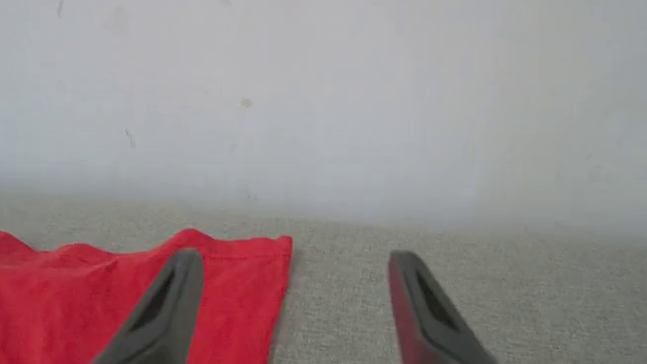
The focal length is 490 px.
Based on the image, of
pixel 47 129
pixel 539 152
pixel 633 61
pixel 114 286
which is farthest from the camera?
pixel 47 129

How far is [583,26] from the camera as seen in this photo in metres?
0.352

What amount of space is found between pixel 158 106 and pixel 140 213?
0.110 meters

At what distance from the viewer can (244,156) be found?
0.463 m

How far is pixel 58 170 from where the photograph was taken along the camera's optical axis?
51.1cm

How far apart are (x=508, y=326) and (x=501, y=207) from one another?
7.29 inches

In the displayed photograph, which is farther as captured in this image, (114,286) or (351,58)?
(351,58)

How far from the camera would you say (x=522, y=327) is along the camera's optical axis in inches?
11.35

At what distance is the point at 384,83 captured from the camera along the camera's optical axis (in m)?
0.399

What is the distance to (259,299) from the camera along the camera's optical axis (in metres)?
0.294

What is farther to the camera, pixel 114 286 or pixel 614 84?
pixel 614 84

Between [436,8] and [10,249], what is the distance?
0.345 meters

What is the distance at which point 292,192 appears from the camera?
480 millimetres

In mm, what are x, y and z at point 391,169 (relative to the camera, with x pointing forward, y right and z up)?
(447, 60, 11)

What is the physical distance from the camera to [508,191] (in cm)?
44.5

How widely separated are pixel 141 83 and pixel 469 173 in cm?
30.1

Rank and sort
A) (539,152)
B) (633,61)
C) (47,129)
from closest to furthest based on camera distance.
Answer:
(633,61) → (539,152) → (47,129)

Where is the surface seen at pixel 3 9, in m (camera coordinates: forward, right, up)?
(0.404, -0.273, 0.148)

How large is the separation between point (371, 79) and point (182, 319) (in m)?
0.333

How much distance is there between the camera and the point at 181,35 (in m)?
0.396

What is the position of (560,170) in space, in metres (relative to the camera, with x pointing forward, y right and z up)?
(0.425, 0.200, 0.009)

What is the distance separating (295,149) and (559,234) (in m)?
0.259
